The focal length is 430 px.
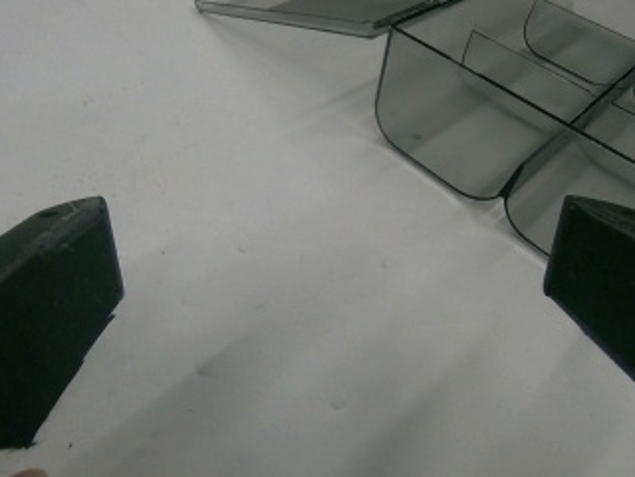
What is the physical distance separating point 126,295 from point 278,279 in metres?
0.045

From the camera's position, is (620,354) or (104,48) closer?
(620,354)

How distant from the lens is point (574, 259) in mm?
68

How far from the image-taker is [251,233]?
5.60 inches

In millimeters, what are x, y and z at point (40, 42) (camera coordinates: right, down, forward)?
(-127, -90, 195)

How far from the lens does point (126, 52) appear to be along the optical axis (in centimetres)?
19.7

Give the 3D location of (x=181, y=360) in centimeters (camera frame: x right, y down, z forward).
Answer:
(-3.6, 3.3, 11.5)

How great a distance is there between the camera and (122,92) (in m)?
0.179

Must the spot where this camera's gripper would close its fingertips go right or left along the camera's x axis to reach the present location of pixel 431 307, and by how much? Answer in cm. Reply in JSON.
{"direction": "right", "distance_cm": 3.2}

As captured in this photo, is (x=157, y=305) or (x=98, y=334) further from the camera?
(x=157, y=305)

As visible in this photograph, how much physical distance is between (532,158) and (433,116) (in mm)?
38

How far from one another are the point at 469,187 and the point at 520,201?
1.9 centimetres

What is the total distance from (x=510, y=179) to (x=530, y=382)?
0.204ft

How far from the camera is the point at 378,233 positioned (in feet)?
0.486

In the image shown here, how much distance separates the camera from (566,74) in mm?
224

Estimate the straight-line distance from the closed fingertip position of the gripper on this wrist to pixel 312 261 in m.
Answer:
0.033

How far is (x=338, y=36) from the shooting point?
0.225 metres

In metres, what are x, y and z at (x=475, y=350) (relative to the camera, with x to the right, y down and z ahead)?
(0.046, 0.033, 0.126)

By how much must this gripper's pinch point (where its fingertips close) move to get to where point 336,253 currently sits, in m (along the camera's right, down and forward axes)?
(0.003, 0.009, 0.034)

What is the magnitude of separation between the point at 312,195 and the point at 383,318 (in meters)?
0.052

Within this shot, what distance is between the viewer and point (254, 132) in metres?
0.173

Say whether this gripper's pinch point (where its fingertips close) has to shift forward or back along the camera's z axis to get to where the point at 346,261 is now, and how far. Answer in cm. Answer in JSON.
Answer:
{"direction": "forward", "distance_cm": 3.2}

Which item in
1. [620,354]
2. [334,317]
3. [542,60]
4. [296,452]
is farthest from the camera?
[542,60]

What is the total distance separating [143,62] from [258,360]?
0.493ft

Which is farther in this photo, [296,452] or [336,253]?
[336,253]

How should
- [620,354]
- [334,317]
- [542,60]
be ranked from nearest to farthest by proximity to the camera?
[620,354] < [334,317] < [542,60]

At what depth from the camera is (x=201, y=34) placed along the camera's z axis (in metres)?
0.212
